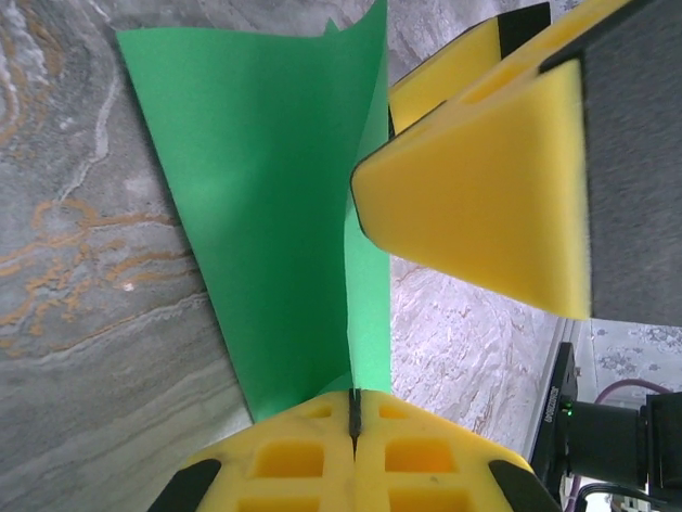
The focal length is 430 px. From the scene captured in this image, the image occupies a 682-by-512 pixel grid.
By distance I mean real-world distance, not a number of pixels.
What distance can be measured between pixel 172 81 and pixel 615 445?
1.311 ft

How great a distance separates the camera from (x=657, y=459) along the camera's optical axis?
311 millimetres

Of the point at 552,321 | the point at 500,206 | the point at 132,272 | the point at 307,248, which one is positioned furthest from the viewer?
the point at 552,321

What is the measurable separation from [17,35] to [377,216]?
0.065 meters

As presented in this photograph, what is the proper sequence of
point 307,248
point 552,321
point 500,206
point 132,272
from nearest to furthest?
point 500,206
point 132,272
point 307,248
point 552,321

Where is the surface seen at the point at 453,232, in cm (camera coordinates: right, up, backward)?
(1.8, 0.4, -6.8)

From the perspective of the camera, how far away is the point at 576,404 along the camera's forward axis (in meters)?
0.375

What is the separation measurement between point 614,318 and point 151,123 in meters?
0.087

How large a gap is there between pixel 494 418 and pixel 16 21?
274 millimetres

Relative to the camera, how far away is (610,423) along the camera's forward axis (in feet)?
1.125

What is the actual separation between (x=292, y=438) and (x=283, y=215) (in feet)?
0.183

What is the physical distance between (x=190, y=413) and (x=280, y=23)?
10.1 centimetres

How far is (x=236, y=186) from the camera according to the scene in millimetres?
97

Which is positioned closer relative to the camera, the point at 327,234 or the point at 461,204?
the point at 461,204

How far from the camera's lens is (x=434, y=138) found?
0.211ft

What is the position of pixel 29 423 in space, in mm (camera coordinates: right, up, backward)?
(-49, -26, -67)

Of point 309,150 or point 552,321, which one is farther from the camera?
point 552,321

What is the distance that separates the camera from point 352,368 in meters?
0.125

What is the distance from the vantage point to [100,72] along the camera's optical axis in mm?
77

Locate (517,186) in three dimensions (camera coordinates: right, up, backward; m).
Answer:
(0.024, 0.010, -0.058)

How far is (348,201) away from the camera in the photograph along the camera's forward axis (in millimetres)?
127

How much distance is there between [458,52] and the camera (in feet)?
0.407
